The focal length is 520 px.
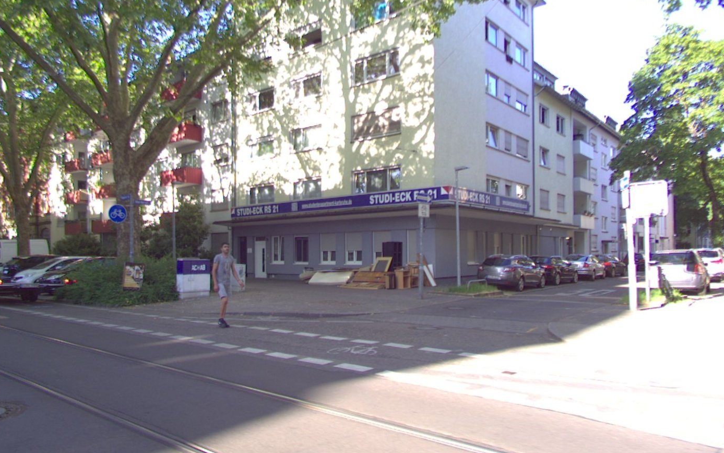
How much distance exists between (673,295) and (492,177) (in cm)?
1439

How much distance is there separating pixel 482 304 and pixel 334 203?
36.5ft

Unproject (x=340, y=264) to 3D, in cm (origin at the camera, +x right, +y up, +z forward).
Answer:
(-114, -189, 2667)

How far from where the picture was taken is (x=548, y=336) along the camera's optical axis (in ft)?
33.3

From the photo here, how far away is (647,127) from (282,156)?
989 inches

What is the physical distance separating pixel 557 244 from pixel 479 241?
12.2m

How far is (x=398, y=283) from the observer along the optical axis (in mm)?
21567

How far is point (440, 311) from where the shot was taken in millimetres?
14298

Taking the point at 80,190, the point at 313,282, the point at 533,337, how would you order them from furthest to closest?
the point at 80,190, the point at 313,282, the point at 533,337

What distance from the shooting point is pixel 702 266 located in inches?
730

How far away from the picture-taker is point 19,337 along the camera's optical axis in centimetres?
903

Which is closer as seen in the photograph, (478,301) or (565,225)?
(478,301)

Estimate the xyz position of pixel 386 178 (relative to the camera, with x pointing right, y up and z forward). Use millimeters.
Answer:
(1151, 2280, 25960)

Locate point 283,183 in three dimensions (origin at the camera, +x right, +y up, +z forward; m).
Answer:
(-4.56, 2.38, 29.77)

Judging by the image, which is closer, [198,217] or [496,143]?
[496,143]

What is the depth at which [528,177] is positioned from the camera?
33.2 metres

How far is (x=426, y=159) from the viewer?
24120mm

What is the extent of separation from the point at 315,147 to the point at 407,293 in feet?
39.5

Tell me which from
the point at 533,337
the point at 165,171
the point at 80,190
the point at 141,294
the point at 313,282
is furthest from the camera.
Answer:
the point at 80,190

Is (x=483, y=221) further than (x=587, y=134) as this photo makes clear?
No

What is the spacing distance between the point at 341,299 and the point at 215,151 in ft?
64.8

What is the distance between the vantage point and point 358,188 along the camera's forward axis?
88.1 ft

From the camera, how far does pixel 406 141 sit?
24.7m
